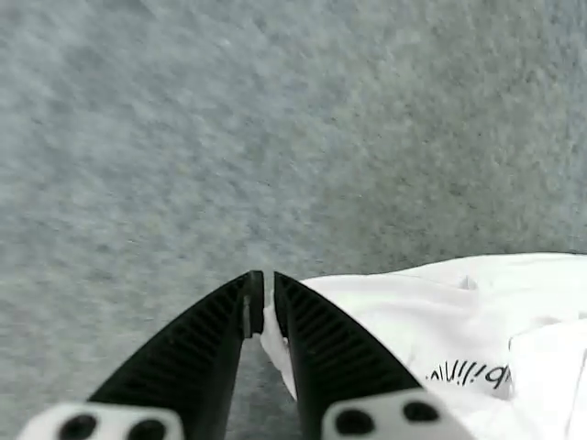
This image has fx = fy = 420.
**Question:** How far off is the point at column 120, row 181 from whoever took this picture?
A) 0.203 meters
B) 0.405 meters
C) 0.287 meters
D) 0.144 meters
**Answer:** A

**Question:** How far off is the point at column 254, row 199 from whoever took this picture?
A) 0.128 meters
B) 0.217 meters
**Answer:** B

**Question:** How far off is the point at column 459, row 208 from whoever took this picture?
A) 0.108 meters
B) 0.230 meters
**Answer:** B

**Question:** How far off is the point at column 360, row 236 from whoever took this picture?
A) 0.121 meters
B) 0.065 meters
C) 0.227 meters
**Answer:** C

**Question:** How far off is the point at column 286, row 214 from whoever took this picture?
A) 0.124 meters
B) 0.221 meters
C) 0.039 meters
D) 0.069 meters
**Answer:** B

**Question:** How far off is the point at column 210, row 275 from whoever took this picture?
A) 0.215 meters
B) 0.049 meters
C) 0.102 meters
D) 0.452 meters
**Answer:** A

